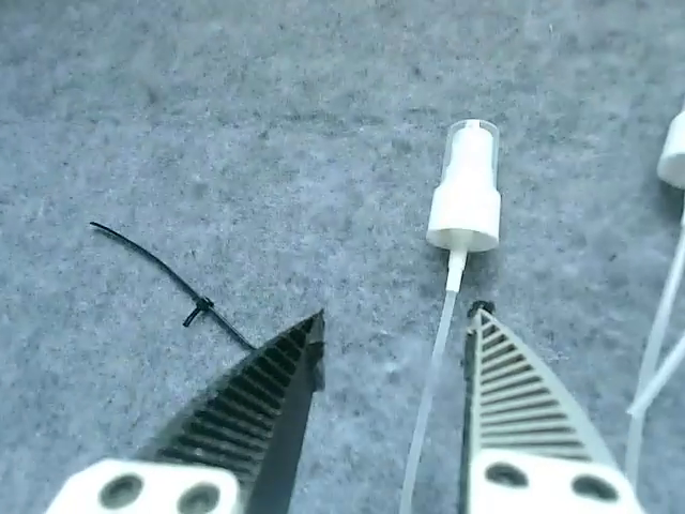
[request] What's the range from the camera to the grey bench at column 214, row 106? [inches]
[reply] about 8.7 in
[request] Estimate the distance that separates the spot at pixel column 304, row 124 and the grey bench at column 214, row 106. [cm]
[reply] about 4.8 cm
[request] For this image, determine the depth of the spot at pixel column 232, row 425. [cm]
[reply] about 9.3 cm
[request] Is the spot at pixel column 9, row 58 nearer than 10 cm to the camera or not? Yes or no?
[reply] no
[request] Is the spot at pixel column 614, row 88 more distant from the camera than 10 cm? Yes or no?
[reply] yes
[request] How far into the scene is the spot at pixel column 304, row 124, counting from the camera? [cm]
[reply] about 20.3 cm
